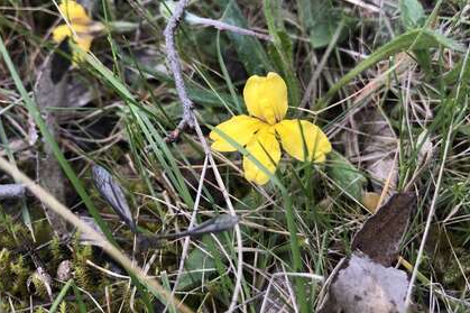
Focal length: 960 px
Prompt: Hey, how wide's the brown dried leaf located at [385, 230]? Tell me briefly.
Response: Maybe 0.010 m.

Prompt: Hey, how wide's the yellow flower petal located at [297, 143]? Tell me briefly.
Response: Maybe 0.010 m.

Prompt: How long is the yellow flower petal located at [297, 143] in reality? Tell me briefly.
Response: I'd guess 0.015 m.

Prompt: Please determine how far apart the green leaf located at [389, 51] and the broad green leaf located at [226, 5] are. Tell me briefly.
Response: About 0.058 m apart.

